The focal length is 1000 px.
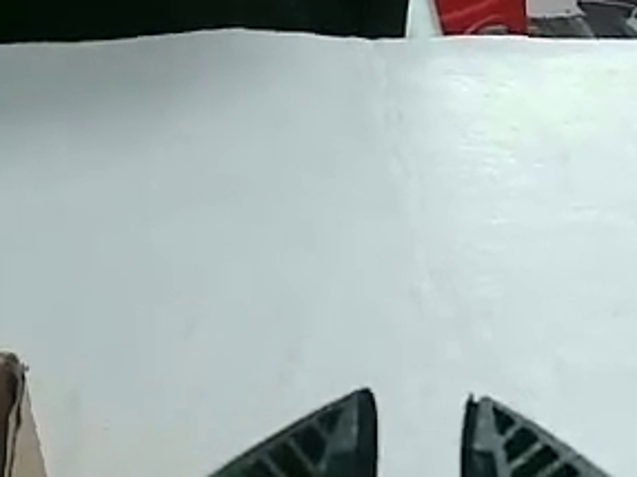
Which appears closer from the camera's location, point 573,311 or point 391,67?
point 573,311

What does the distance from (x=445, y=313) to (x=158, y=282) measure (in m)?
0.09

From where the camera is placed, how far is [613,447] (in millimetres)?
282

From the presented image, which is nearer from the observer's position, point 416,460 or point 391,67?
point 416,460

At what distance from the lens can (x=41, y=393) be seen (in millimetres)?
298

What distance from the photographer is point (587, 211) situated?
1.225 ft

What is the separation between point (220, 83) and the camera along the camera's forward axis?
0.44 meters

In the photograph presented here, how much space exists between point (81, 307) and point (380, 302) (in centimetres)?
9.4

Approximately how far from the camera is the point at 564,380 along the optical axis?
0.991 ft

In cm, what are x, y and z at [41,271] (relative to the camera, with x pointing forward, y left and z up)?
(33.8, 8.9, -1.1)

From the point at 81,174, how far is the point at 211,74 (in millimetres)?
87

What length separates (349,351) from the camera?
0.31 meters

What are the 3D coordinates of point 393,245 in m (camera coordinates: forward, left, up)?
(0.351, -0.026, -0.002)

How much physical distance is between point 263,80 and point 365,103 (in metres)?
0.05

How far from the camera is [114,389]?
0.30 meters

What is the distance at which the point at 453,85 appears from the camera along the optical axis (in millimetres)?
440

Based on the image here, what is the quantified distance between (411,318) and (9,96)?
0.20 m

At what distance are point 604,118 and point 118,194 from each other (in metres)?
0.21

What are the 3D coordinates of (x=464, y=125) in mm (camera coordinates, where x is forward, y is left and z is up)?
(415, -61, 47)

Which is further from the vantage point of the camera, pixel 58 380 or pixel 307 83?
pixel 307 83

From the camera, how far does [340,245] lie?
351mm
